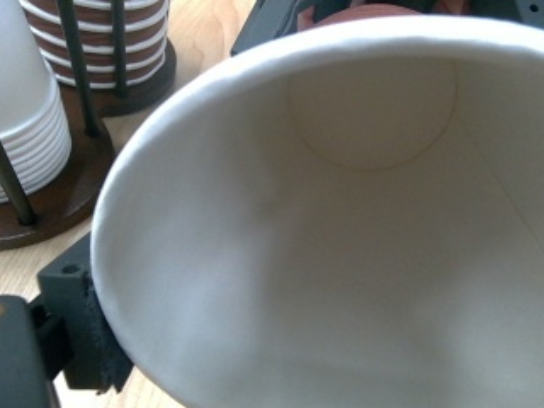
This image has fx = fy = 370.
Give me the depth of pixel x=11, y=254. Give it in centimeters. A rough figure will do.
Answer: I'd estimate 20 cm.
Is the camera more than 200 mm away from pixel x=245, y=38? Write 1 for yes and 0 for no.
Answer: 0
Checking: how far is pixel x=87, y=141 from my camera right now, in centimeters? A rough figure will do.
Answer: 23 cm from the camera.
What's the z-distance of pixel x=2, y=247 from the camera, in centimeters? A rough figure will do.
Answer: Looks like 19 cm.
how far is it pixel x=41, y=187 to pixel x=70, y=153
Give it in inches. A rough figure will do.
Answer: roughly 1 in
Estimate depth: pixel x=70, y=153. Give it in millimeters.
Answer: 219 mm.
